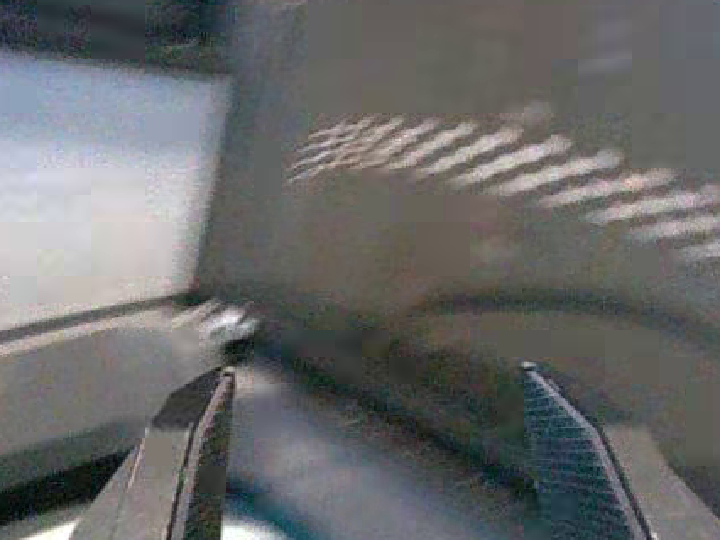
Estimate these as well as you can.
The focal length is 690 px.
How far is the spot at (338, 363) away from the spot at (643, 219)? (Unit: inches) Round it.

It comes to 7 in.

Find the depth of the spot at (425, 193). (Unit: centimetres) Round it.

Somewhere near 33 cm.

